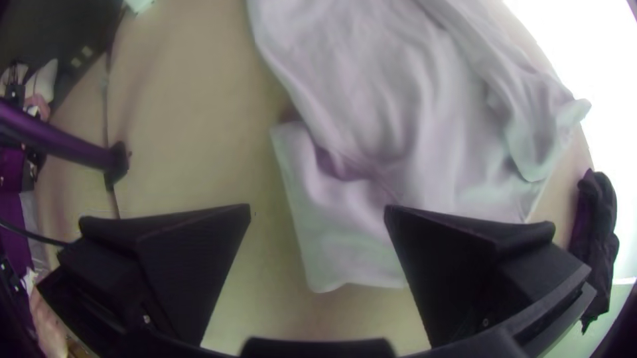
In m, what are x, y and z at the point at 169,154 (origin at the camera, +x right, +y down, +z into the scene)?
(-0.157, 0.003, 0.203)

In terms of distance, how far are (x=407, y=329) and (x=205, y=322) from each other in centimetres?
19.4

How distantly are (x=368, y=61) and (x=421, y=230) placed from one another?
0.20 metres

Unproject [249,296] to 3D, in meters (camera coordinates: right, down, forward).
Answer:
(-0.063, 0.131, 0.170)

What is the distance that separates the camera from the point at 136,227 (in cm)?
4.5

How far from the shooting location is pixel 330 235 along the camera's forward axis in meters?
0.17

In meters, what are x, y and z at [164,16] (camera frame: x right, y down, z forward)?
(-0.255, -0.223, 0.260)

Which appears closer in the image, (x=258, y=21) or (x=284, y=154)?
(x=284, y=154)

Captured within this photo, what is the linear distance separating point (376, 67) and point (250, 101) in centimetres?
13.5

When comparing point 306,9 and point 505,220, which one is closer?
point 505,220

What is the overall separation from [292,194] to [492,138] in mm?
221

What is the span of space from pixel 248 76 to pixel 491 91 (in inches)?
10.82

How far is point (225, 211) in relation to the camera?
0.275ft

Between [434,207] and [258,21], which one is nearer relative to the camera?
[434,207]

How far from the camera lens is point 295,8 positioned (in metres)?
0.25

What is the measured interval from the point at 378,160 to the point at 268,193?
0.333 ft

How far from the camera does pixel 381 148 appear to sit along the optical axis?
0.20m

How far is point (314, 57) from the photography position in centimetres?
22.8

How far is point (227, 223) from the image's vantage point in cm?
8.5

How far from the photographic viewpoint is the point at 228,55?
23.1cm

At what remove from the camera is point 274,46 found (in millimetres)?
232
